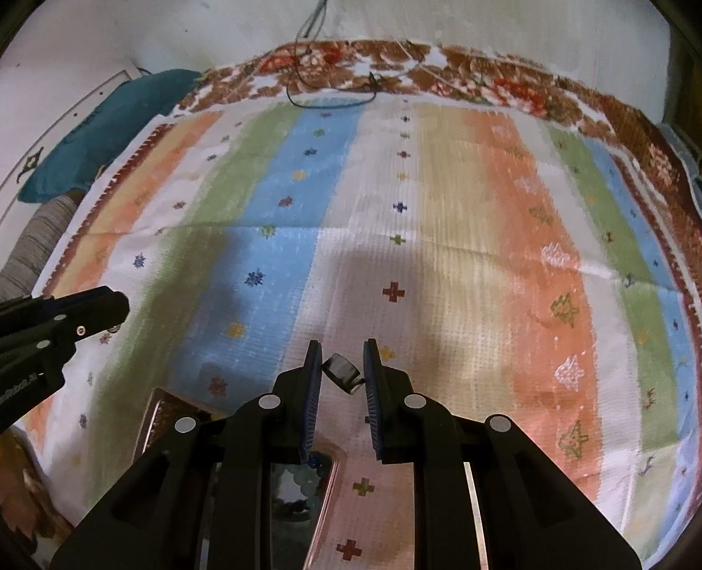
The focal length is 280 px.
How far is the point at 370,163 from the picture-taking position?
1.189 feet

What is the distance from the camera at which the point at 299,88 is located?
1.805 ft

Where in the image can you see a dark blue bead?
[313,461]

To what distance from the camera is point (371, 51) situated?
1.912 ft

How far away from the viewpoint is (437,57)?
1.729ft

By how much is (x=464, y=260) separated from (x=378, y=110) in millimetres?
366

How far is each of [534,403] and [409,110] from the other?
516 mm

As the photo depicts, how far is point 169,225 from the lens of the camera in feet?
1.104

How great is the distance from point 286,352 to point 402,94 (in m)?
0.576

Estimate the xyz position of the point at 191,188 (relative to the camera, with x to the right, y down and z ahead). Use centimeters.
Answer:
(-26.0, -15.8, 37.9)

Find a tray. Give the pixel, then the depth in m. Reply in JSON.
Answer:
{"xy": [332, 481], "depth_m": 0.129}

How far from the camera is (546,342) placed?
215mm

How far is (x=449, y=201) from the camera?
31.2cm

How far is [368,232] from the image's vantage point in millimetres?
293

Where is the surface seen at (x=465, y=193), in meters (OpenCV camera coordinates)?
(0.147, -0.117, 0.319)

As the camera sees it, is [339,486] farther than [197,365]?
No

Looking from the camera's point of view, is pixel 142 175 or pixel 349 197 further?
pixel 142 175

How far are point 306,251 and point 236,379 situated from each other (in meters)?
0.147

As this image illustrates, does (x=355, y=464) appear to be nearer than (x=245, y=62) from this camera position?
Yes
